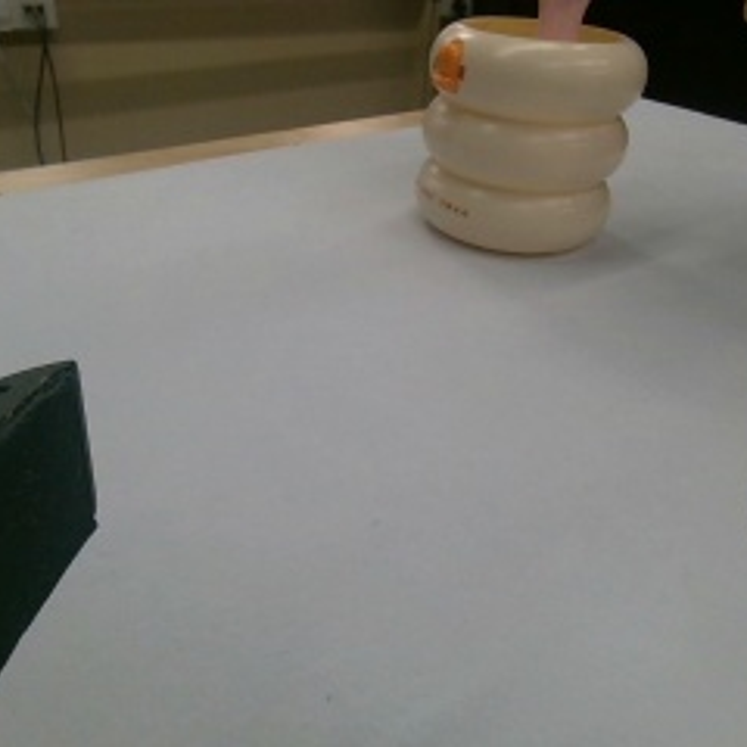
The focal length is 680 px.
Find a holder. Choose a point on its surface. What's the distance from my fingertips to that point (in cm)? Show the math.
Where the fingertips would meet: at (412, 385), depth ≈ 11.2 cm
Holder: at (533, 141), depth ≈ 30.8 cm
Forward = object depth − fingertip depth = 30.8 − 11.2 = 19.6 cm
Right of the fingertips ≈ 7.3 cm
Down from the fingertips ≈ -10.8 cm
Distance = √(forward² + right² + down²) = √(19.6² + 7.3² + (-10.8)²) = 23.5 cm
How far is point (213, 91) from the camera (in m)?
1.53
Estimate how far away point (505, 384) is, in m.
0.25
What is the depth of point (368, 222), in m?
0.37
